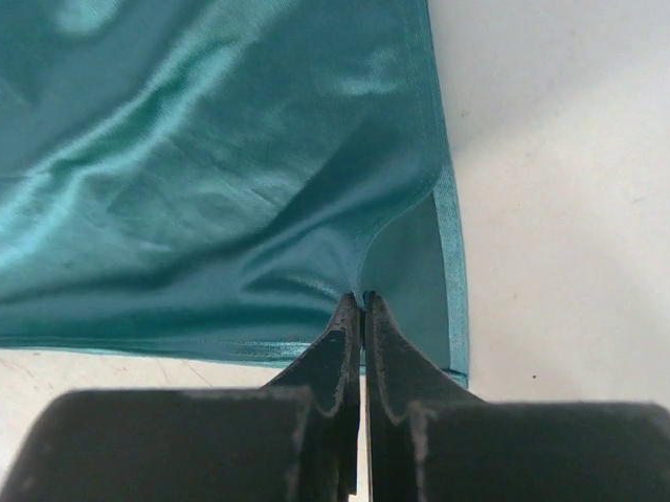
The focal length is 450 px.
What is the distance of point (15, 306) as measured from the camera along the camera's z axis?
1.009 ft

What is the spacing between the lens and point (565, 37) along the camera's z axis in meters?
0.124

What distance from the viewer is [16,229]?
26.0 centimetres

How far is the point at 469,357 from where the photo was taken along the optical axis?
200mm

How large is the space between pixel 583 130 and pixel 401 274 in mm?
85

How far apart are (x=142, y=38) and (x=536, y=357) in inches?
7.91

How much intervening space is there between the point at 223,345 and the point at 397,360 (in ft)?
0.559

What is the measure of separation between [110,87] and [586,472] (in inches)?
8.17

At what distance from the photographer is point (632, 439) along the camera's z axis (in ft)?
0.097

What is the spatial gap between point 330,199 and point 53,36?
5.03 inches

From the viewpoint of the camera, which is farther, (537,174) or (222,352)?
(222,352)

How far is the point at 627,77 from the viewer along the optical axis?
124 millimetres

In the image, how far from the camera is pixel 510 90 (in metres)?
0.137

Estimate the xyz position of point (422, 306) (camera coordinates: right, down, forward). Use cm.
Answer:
(3.8, 2.4, 19.0)

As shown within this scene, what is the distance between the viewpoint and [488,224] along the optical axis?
163 mm

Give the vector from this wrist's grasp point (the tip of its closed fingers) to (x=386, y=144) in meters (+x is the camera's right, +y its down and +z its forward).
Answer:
(0.009, -0.055, 0.010)

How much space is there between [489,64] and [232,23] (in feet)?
0.286

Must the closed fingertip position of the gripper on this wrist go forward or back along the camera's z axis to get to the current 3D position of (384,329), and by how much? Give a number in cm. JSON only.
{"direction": "back", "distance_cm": 3.9}

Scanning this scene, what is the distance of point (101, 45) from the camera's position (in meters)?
0.179

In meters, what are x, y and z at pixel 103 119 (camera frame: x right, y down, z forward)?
(-0.097, -0.055, 0.197)

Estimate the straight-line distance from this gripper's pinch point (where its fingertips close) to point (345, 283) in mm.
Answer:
42

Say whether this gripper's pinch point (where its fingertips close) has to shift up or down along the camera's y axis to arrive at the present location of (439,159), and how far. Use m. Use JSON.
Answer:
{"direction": "up", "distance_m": 0.049}

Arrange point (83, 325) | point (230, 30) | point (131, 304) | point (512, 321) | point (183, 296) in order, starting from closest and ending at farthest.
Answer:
point (230, 30) → point (512, 321) → point (183, 296) → point (131, 304) → point (83, 325)

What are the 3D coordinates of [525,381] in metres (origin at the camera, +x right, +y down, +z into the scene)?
(0.086, 0.059, 0.196)

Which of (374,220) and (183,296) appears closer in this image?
(374,220)

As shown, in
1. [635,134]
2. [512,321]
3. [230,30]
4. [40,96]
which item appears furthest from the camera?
[40,96]

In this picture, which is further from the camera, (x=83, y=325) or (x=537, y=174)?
(x=83, y=325)
